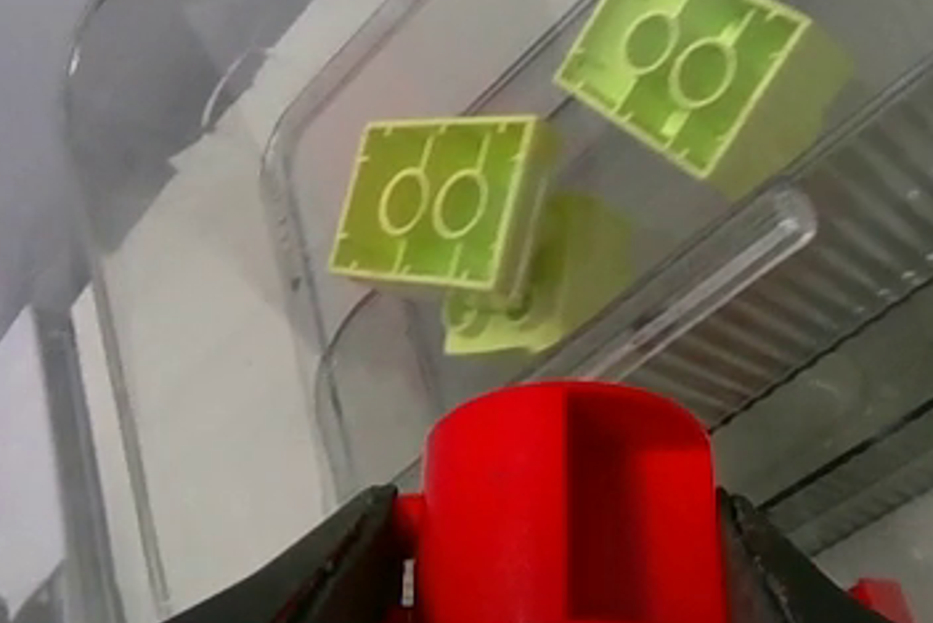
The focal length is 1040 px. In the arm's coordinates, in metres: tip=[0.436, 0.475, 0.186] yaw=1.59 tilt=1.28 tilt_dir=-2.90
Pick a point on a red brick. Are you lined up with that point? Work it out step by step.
Red brick: pixel (565, 507)
Where the gripper would land if lowered vertically: (561, 518)
Offset right in the picture ≈ 0.020 m
Offset up in the picture ≈ -0.005 m
Picture right, in the arm's axes = (cos(yaw), sin(yaw)) = (cos(1.59), sin(1.59)) = (-0.019, 1.000)
Picture up, in the arm's axes = (-sin(yaw), cos(yaw)) = (-1.000, -0.019)
Move = offset right × picture right + offset up × picture up = 0.020 × (-0.019, 1.000) + (-0.005) × (-1.000, -0.019) = (0.005, 0.020) m
Target = tip + move = (0.436, 0.475) + (0.005, 0.020) = (0.441, 0.495) m
Distance to move = √(0.005² + 0.020²) = 0.021 m
Lined up (within 0.02 m)? 0.021 ≥ 0.02, so no
